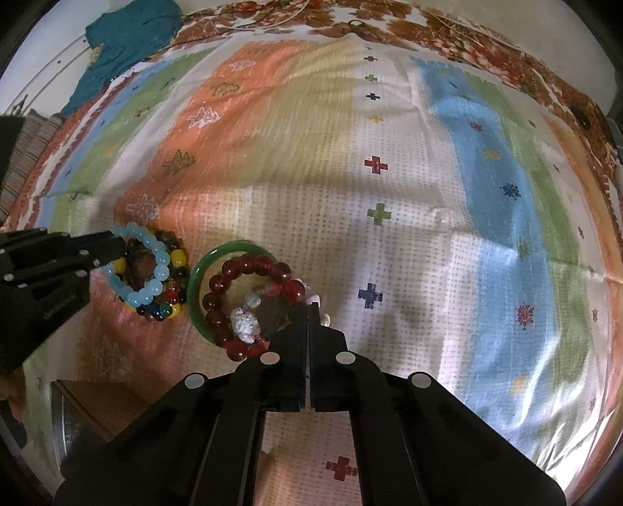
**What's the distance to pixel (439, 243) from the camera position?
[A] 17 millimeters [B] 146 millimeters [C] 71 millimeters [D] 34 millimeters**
B

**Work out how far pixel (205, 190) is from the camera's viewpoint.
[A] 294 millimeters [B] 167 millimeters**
B

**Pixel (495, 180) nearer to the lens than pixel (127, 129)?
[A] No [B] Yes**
B

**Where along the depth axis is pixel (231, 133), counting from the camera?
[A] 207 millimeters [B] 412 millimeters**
A

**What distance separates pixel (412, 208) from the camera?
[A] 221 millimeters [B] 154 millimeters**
B

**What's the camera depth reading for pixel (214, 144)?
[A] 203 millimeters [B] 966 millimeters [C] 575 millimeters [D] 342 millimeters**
A

